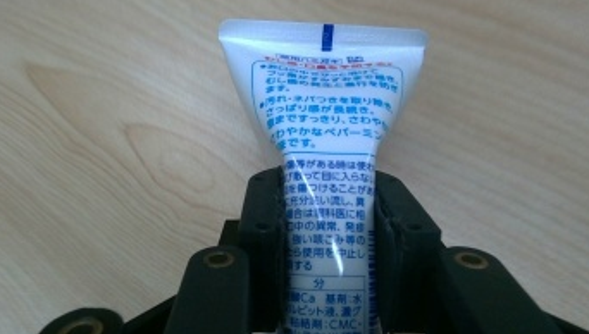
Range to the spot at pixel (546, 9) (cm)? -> 15.3 cm.
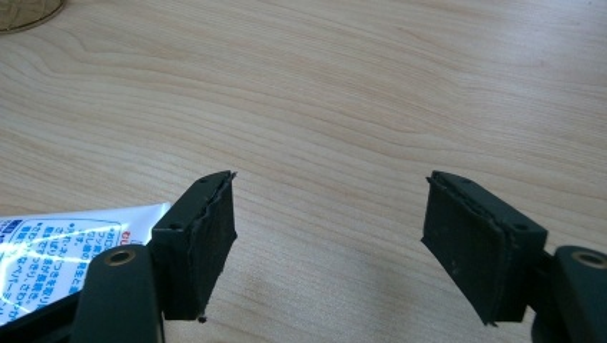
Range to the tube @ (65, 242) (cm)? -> 11.1 cm.
